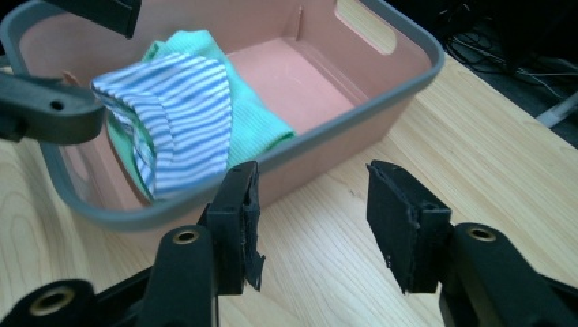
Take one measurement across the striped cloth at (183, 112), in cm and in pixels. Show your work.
Real size ≈ 8.5 cm
Opposite edges: (132, 138), (228, 90)
Apparent size = √((228 - 132)² + (138 - 90)²) = 107 px
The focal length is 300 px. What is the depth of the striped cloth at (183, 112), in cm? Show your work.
Distance from the camera = focal length × real size / apparent size = 300 × 8.5 / 107 = 23.8 cm
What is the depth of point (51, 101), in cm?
8.5
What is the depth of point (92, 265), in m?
0.20
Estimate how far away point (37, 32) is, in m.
0.20
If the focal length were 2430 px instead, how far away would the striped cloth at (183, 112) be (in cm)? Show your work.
Distance from the camera = focal length × real size / apparent size = 2430 × 8.5 / 107 = 193.0 cm
